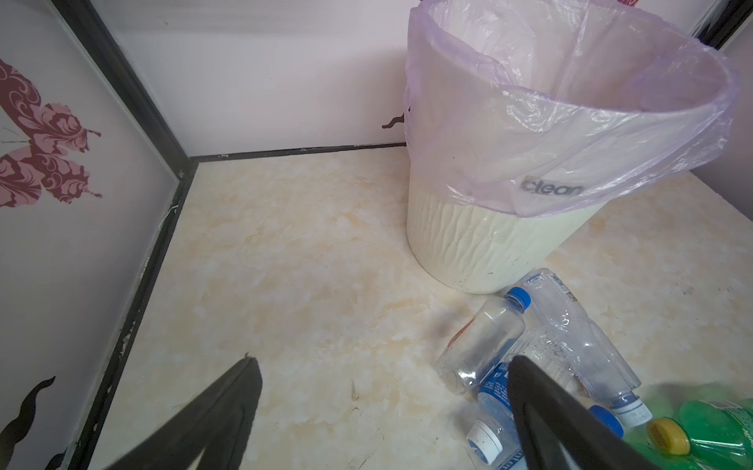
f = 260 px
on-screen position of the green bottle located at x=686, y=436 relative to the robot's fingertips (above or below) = below
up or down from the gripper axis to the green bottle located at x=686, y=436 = down
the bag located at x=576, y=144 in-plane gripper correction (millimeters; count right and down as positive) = (+137, -52)
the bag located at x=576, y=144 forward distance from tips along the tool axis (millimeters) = 122
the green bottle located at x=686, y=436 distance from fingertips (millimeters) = 409
